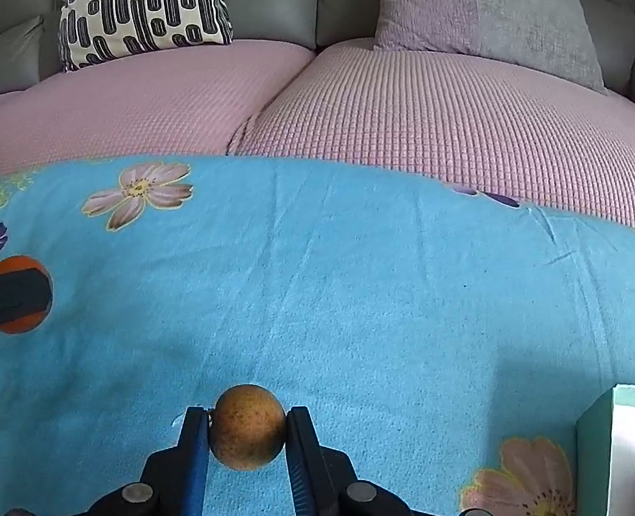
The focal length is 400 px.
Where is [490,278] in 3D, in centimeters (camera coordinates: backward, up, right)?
(-20.0, -0.8, 9.5)

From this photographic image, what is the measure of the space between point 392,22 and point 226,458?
0.633 metres

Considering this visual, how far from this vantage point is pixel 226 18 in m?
0.635

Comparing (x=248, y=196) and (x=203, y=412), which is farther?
(x=248, y=196)

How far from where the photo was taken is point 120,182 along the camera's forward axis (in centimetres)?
27.4

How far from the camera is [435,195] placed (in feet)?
0.819

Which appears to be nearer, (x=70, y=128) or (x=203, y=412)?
(x=203, y=412)

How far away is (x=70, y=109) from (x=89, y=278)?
0.400m

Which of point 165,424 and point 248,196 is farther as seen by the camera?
point 248,196

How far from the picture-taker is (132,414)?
0.474ft

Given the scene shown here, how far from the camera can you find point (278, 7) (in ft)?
2.290

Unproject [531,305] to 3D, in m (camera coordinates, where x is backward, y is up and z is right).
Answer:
(-0.186, -0.020, 0.115)

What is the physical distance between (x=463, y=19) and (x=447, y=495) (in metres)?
0.620

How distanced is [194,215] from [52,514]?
188 millimetres

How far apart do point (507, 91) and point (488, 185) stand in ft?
0.721

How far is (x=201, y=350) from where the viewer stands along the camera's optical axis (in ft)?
0.552

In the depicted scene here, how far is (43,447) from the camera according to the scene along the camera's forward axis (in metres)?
0.128

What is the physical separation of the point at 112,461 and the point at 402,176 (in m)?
0.242

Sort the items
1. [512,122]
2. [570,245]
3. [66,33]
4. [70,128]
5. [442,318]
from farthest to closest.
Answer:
[66,33], [70,128], [512,122], [570,245], [442,318]

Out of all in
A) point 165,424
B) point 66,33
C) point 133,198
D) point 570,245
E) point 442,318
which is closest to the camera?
point 165,424

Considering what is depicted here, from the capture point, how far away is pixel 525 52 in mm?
493

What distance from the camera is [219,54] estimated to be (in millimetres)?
587

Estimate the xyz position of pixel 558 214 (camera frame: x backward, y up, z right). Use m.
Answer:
(-0.248, 0.038, 0.178)
